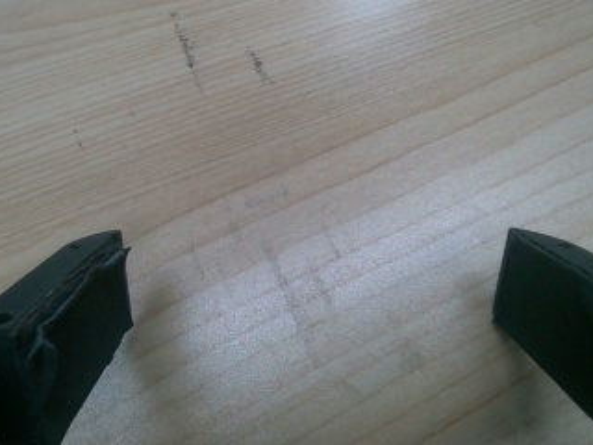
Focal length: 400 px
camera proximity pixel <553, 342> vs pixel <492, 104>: pixel <553, 342>
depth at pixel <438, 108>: 13 cm
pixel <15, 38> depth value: 14 cm
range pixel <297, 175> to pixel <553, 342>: 7 cm
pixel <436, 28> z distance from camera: 14 cm
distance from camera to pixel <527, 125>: 13 cm
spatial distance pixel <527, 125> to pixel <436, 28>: 5 cm
